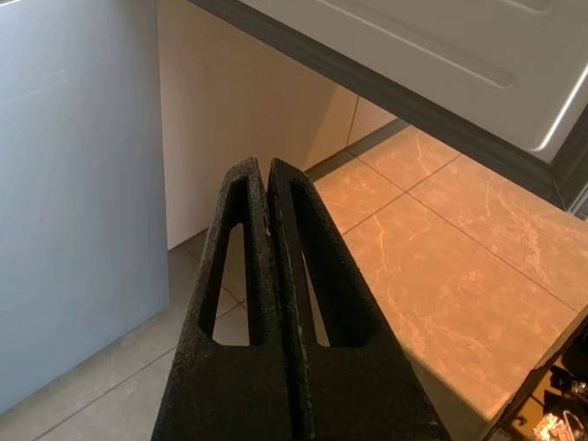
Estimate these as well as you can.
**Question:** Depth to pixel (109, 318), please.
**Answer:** 103.3 centimetres

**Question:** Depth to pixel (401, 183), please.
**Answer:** 150.9 centimetres

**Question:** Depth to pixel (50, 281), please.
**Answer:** 85.5 centimetres

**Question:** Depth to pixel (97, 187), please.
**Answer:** 80.6 centimetres

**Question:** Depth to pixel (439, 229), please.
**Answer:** 141.6 centimetres

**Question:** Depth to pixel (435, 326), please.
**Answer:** 123.5 centimetres

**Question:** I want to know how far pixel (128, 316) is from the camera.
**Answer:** 107.8 centimetres

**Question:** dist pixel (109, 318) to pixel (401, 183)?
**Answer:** 83.8 centimetres

